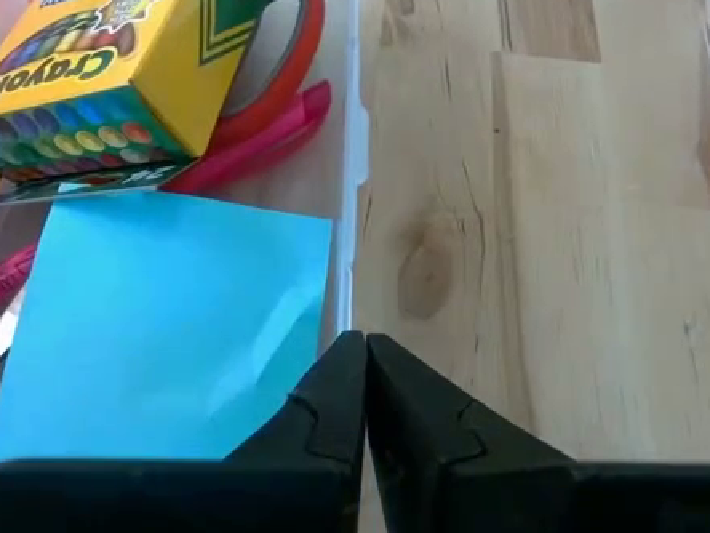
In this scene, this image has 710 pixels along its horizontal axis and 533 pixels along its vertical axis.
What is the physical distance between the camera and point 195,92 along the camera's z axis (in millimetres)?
129

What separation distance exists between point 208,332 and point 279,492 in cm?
9.8

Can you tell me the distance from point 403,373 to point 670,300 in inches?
4.98

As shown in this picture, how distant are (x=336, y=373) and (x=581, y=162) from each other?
0.15 metres

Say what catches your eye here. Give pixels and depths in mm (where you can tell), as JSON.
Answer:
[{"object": "green-yellow crayon packet", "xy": [91, 64], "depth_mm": 122}, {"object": "red scissors handle", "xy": [296, 40]}]

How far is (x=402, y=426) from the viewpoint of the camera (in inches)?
2.91

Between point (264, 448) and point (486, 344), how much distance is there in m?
0.11

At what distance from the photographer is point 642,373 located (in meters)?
0.16

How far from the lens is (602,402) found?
0.505 ft

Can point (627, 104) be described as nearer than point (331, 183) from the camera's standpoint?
No

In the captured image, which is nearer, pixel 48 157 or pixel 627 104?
pixel 48 157

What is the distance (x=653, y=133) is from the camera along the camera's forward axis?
19.8 cm

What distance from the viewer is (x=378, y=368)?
0.09 meters

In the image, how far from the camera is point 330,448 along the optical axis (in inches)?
2.37

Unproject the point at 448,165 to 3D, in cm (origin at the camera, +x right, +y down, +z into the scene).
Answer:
(3.3, -3.6, 18.5)

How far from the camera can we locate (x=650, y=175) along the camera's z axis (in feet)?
0.62

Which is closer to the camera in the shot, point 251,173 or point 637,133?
point 251,173

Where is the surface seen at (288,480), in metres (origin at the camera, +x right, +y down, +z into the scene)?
(-0.004, 0.014, 0.034)
